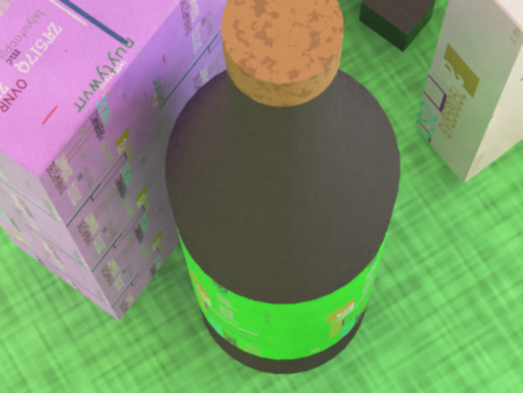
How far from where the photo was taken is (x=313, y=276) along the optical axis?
0.45 m

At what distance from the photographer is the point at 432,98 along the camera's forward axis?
2.008ft

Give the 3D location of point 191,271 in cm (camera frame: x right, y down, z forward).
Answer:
(-2.6, 2.7, 52.7)

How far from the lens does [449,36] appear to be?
547 mm

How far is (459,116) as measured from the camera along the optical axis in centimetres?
59.7

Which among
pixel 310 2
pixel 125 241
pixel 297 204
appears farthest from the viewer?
pixel 125 241

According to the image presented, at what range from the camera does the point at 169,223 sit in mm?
608

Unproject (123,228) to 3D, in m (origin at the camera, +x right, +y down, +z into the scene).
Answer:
(-0.053, 0.012, 0.547)

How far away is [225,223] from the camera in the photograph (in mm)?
437

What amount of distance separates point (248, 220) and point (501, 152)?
24.8cm

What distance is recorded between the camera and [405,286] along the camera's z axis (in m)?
0.64

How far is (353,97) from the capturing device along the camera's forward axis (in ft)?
1.43

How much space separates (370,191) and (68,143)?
9.3 cm

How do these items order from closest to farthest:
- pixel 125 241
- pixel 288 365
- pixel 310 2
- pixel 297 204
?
1. pixel 310 2
2. pixel 297 204
3. pixel 125 241
4. pixel 288 365

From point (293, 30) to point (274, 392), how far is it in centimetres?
30.4

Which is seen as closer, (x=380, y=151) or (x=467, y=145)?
(x=380, y=151)

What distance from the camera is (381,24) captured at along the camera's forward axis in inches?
26.04

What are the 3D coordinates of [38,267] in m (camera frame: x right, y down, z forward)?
(-0.100, 0.032, 0.645)

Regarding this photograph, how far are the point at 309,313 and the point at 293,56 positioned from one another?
174 millimetres

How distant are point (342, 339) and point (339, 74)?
0.590 feet

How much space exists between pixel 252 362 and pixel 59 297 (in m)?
0.10
